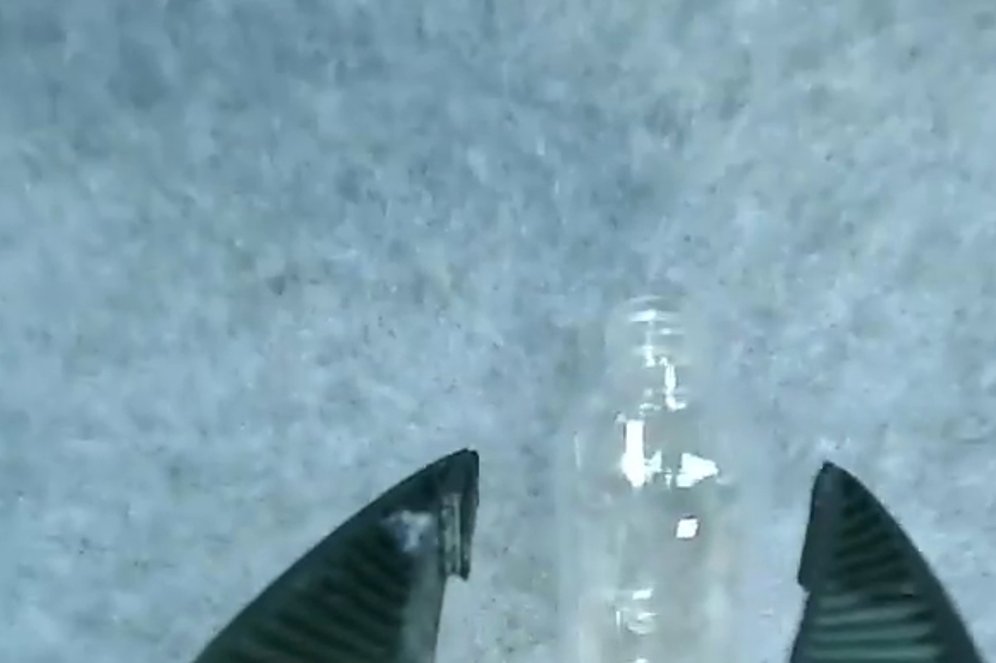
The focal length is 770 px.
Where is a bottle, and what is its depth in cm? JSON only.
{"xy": [649, 512], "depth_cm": 17.9}
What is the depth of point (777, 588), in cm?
18.6
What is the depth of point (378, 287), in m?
0.157
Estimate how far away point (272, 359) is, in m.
0.165
